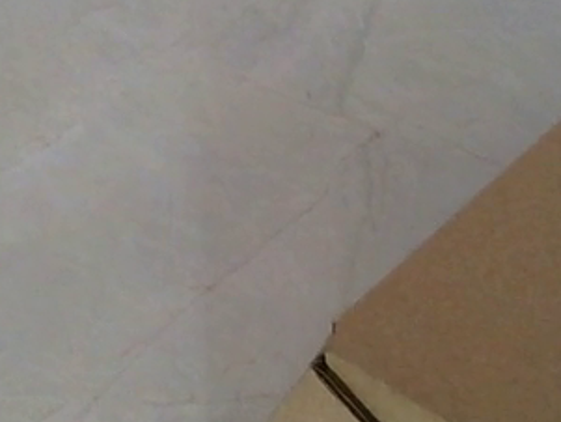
(1) Camera distance of point x=319, y=202? Answer in mm. A rough figure will do. Just the number.
Solution: 277
(2) Work out how far point x=515, y=148 is from the camera's viewpoint. Answer in mm. A rough figure will do. Just the number.
Solution: 307
(3) I want to know how far point x=420, y=236 is from the camera. Answer in mm. A rough figure will do. Just the number.
Solution: 279
